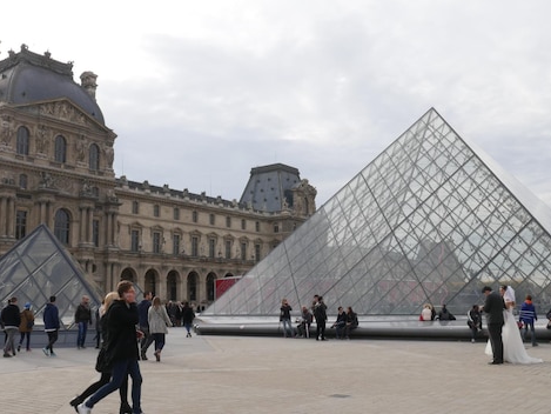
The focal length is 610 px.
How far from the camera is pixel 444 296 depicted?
17.1 m

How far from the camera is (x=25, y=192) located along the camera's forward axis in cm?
4274

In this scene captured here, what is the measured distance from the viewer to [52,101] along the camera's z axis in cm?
4547

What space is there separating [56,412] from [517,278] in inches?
548

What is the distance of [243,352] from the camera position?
12.7 meters

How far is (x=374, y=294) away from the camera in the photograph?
59.7ft

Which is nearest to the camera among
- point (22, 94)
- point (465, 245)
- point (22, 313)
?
point (22, 313)

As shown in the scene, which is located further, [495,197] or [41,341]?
[495,197]

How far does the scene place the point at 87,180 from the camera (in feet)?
156

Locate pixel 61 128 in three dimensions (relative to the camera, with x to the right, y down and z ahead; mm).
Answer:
(-16310, -5960, 46115)

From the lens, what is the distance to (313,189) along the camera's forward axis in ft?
243

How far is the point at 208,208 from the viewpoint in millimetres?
63640

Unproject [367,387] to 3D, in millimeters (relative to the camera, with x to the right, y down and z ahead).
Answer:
(1067, 2104, 7199)

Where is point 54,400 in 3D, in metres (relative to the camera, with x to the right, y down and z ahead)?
(-2.34, 2.05, 6.41)

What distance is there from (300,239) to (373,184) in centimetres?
338

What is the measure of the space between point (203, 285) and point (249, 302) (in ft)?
131

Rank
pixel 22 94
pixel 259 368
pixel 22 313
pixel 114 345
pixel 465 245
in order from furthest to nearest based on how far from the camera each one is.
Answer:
pixel 22 94 → pixel 465 245 → pixel 22 313 → pixel 259 368 → pixel 114 345

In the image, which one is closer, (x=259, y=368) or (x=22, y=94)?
(x=259, y=368)

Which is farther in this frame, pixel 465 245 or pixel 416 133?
pixel 416 133

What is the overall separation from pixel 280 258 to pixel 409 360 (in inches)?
484

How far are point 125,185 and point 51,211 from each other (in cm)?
1228

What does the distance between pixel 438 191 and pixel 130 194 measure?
39578 millimetres

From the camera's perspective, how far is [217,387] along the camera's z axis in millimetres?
7255
